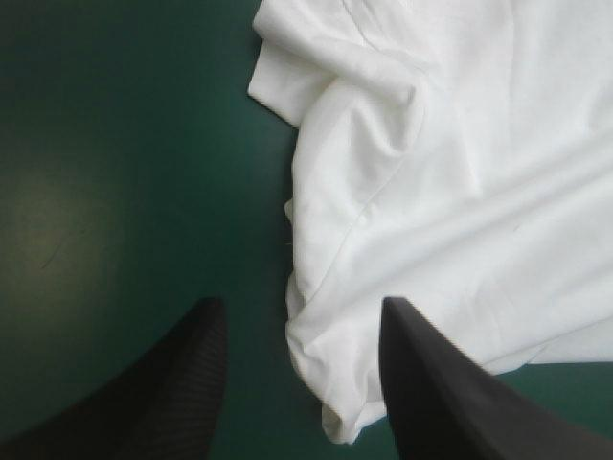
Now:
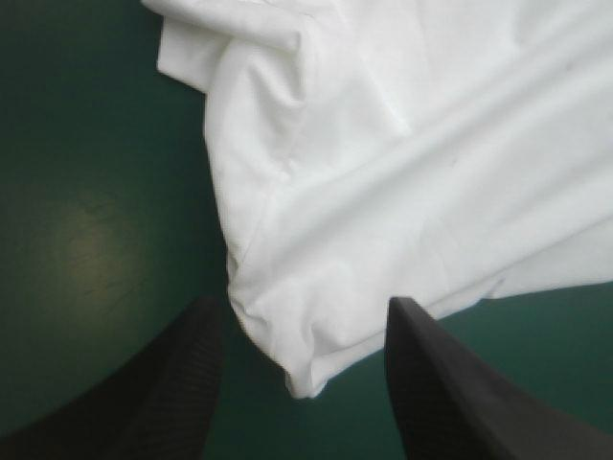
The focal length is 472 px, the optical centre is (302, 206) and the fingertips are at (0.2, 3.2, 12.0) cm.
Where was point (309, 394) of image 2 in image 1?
[349, 440]
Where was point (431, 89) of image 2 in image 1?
[507, 156]
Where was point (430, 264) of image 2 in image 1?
[485, 325]
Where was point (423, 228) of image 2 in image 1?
[479, 288]
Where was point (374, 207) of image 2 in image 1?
[438, 262]
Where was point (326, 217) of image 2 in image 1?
[394, 265]
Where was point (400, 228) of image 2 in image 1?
[459, 285]
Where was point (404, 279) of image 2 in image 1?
[458, 336]
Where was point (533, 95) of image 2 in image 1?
[598, 178]
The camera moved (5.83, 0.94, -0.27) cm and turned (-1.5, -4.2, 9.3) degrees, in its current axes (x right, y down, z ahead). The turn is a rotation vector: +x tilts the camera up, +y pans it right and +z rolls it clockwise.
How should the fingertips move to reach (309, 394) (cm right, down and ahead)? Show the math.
Same point in image 1: (349, 440)
Lens distortion: small
Without the rotation = (349, 440) rotated by (1.5, 4.2, -9.3) degrees = (420, 414)
Shift in x = 420 − 309 = 111 px
Pixels from centre = 420 − 302 = 118 px
Depth = (focal length × move right − pixels from centre × move ahead) ÷ shift = (472 × 5.83 − 118 × (-0.27)) ÷ 111 = (2751.76 − (-31.86)) ÷ 111 = 2783.62 ÷ 111 = 25.1 cm
Right of the camera = (x − centre x) × depth ÷ focal length = (309 − 302) × 25.1 ÷ 472 = 0.4 cm
Down from the camera = (y − centre y) × depth ÷ focal length = (394 − 206) × 25.1 ÷ 472 = 10.0 cm
From the fingertips = (right, down, depth) − fingertips = (0.4, 10.0, 25.1) − (0.2, 3.2, 12.0) = (0.2, 6.8, 13.1) cm
Between the fingers? no
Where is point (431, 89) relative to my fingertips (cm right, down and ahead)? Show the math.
Same point in image 1: (507, 156)
Lens distortion: small
Without the rotation = (507, 156) rotated by (1.5, 4.2, -9.3) degrees = (538, 105)
Shift in x = 538 − 431 = 107 px
Pixels from centre = 538 − 302 = 236 px
Depth = (focal length × move right − pixels from centre × move ahead) ÷ shift = (472 × 5.83 − 236 × (-0.27)) ÷ 107 = (2751.76 − (-63.72)) ÷ 107 = 2815.48 ÷ 107 = 26.3 cm
Right of the camera = (x − centre x) × depth ÷ focal length = (431 − 302) × 26.3 ÷ 472 = 7.2 cm
Down from the camera = (y − centre y) × depth ÷ focal length = (89 − 206) × 26.3 ÷ 472 = -6.5 cm
From the fingertips = (right, down, depth) − fingertips = (7.2, -6.5, 26.3) − (0.2, 3.2, 12.0) = (7.0, -9.7, 14.3) cm
Between the fingers? no
